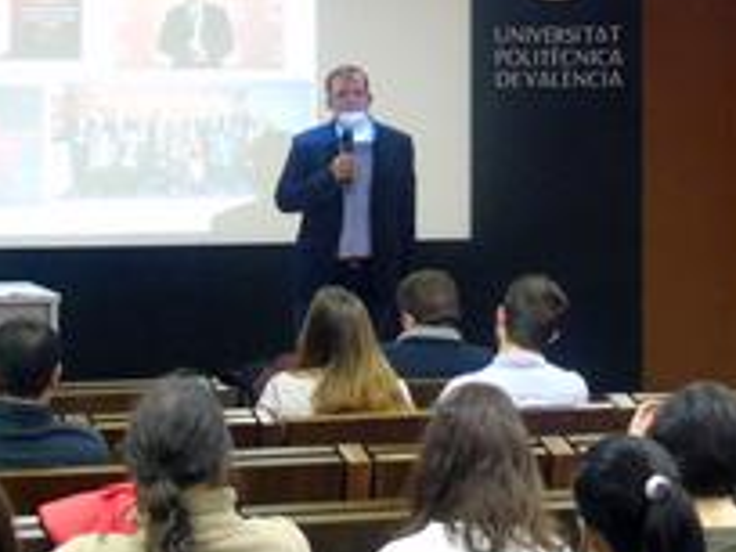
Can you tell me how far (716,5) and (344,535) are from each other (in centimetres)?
917

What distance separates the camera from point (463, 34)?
12.2 metres

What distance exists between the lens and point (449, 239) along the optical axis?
486 inches

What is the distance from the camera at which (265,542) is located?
155 inches

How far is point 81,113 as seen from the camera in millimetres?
11465

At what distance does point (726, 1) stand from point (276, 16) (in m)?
2.94

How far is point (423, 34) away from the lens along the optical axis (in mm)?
12020

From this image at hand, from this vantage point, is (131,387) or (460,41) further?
(460,41)

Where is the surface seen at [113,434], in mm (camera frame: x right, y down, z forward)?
(-682, 427, 6439)

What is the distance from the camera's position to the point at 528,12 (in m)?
12.4

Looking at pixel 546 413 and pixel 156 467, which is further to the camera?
pixel 546 413

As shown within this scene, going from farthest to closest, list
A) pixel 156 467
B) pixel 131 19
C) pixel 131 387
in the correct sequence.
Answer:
pixel 131 19, pixel 131 387, pixel 156 467

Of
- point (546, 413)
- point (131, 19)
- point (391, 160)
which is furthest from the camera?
point (131, 19)

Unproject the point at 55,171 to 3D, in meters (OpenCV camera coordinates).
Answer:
(-1.49, -0.50, 11.50)

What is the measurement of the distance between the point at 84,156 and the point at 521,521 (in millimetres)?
7734

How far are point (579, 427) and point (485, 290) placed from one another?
20.7 feet

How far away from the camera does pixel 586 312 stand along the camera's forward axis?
12834 millimetres

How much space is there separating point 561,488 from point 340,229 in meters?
4.41

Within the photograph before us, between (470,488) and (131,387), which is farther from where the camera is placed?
(131,387)

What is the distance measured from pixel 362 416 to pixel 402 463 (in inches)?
33.3

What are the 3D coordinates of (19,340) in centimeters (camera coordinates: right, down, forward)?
(-74, 14, 513)

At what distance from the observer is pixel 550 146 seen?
1262cm

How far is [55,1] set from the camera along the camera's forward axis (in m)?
11.4
